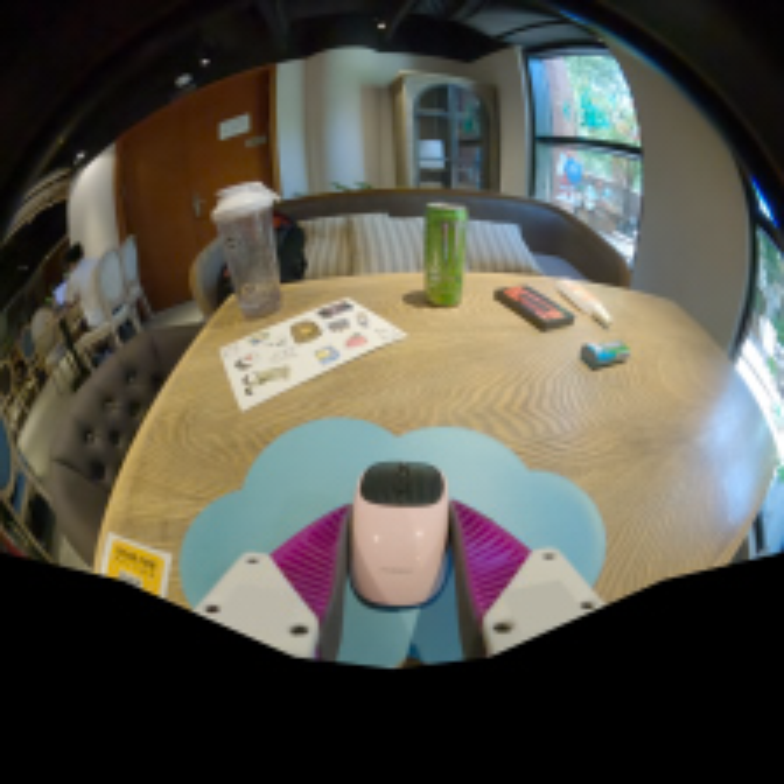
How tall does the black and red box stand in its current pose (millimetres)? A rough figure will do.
17 millimeters.
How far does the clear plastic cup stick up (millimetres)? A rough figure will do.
202 millimeters.
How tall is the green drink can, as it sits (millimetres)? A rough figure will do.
147 millimeters.
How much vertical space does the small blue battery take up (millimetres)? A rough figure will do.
22 millimeters.
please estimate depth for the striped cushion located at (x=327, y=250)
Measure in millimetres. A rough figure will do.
1185 millimeters.
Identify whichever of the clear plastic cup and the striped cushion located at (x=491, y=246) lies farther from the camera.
The striped cushion.
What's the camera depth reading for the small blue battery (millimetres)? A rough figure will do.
313 millimeters.
